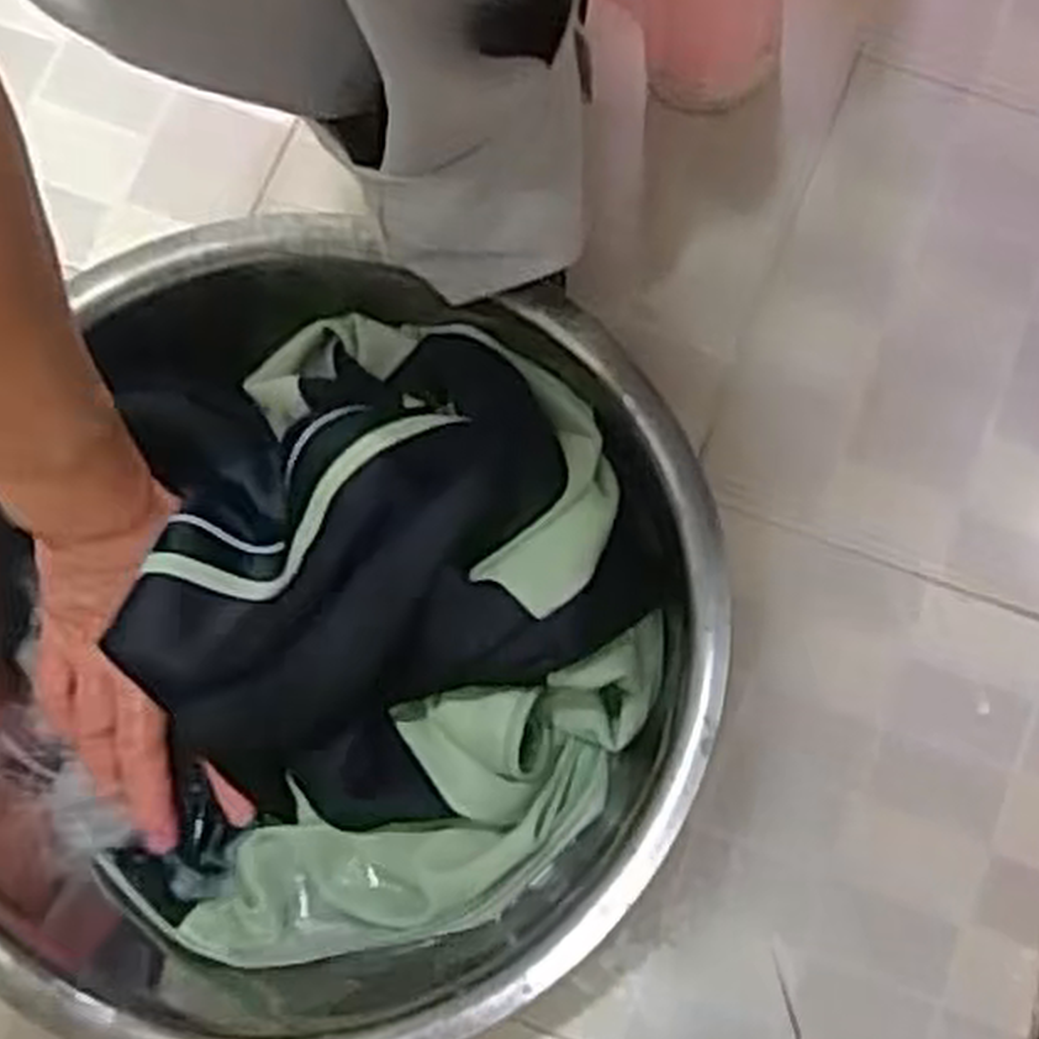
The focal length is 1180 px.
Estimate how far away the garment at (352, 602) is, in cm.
55.3
